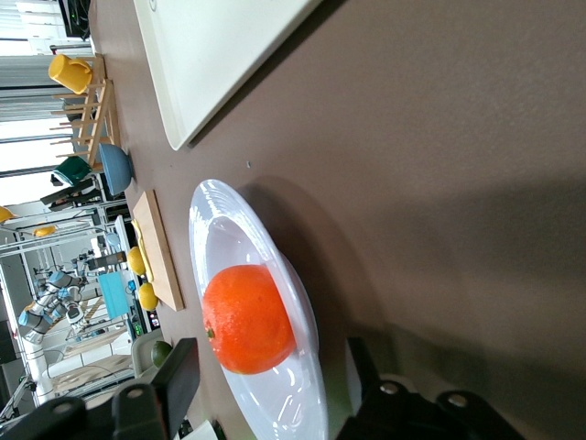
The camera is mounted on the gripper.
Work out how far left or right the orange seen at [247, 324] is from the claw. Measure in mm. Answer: Left: 18 millimetres.
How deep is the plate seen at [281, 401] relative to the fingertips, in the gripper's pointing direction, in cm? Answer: 9.5 centimetres.
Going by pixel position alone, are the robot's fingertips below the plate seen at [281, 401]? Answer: No.
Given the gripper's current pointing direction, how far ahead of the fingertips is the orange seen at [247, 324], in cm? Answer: 5.2 centimetres.
